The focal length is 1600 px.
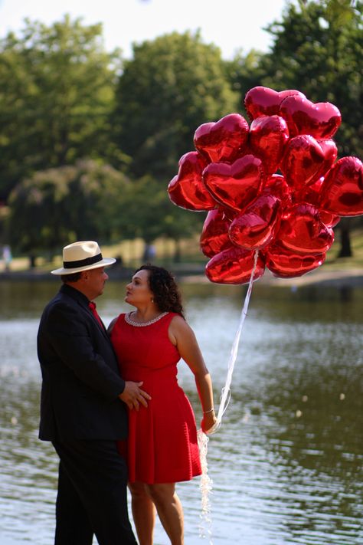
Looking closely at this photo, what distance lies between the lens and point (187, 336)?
721cm

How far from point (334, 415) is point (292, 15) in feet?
69.1

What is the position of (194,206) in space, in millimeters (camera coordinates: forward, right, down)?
(8278, 69, -341)

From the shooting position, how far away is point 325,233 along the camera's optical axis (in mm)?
7965

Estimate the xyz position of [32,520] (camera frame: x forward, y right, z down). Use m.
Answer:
(10.18, -0.95, 1.58)

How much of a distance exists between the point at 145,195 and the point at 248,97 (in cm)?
5782

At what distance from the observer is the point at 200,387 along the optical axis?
7361 millimetres

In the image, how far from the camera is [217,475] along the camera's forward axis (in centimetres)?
1217

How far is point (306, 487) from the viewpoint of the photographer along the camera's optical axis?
38.0 ft

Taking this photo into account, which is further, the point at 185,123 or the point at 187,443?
the point at 185,123

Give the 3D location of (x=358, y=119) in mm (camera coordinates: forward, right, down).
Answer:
(28608, 3173, -2727)

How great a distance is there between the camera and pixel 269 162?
7872 mm

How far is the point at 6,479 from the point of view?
11975 millimetres

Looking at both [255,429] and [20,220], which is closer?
[255,429]

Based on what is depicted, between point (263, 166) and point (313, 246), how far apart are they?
0.47 meters

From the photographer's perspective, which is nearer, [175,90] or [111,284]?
[111,284]

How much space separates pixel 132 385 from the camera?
7.05m

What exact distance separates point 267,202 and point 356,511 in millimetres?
3461

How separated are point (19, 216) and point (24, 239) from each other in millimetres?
1001

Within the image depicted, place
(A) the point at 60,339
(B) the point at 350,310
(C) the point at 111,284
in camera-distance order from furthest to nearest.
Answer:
1. (C) the point at 111,284
2. (B) the point at 350,310
3. (A) the point at 60,339

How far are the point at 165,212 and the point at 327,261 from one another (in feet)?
29.9

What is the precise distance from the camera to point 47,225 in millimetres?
64906

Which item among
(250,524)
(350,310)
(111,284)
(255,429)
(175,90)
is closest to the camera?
(250,524)
